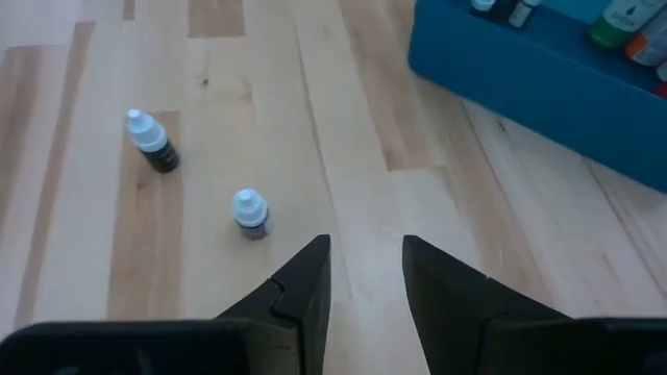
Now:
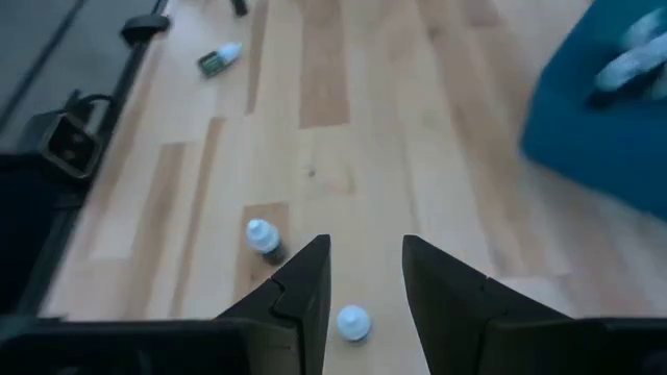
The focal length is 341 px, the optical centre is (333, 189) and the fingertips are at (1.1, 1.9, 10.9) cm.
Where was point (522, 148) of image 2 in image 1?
[409, 61]
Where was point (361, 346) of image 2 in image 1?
[260, 238]
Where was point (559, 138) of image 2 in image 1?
[440, 43]
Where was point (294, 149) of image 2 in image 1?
[183, 58]
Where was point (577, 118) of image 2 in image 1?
[460, 24]
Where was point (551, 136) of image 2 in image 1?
[434, 42]
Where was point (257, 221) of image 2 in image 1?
[138, 112]
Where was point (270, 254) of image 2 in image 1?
[155, 155]
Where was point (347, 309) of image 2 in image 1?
[243, 192]
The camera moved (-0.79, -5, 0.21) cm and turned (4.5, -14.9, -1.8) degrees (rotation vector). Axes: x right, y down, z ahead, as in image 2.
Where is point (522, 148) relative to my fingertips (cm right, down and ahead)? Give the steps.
Same point in image 1: (409, 61)
Lens distortion: small
With the camera's turn undone = (409, 61) rotated by (-4.5, 14.9, 1.8) degrees = (511, 84)
Shift in y = 84 − 148 = -64 px
Pixels from centre = 84 − 189 = -105 px
Depth = (focal length × move down − pixels from centre × move ahead) ÷ shift = (341 × (-5) − (-105) × 0.21) ÷ (-64) = (-1705 − (-22.05)) ÷ (-64) = -1682.95 ÷ (-64) = 26.3 cm
Right of the camera ≈ 14.8 cm
Down from the camera ≈ -3.2 cm
Offset = (right, down, depth) − fingertips = (14.8, -3.2, 26.3) − (1.1, 1.9, 10.9) = (13.7, -5.1, 15.4) cm
Between the fingers? no
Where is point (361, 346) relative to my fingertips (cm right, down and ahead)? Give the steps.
Same point in image 1: (260, 238)
Lens distortion: small
With the camera's turn undone = (260, 238) rotated by (-4.5, 14.9, 1.8) degrees = (348, 264)
Shift in y = 264 − 346 = -82 px
Pixels from centre = 264 − 189 = 75 px
Depth = (focal length × move down − pixels from centre × move ahead) ÷ shift = (341 × (-5) − 75 × 0.21) ÷ (-82) = (-1705 − 15.75) ÷ (-82) = -1720.75 ÷ (-82) = 21.0 cm
Right of the camera = (x − centre x) × depth ÷ focal length = (361 − 333) × 21.0 ÷ 341 = 1.7 cm
Down from the camera = (y − centre y) × depth ÷ focal length = (346 − 189) × 21.0 ÷ 341 = 9.7 cm
Offset = (right, down, depth) − fingertips = (1.7, 9.7, 21.0) − (1.1, 1.9, 10.9) = (0.6, 7.8, 10.1) cm
Between the fingers? no
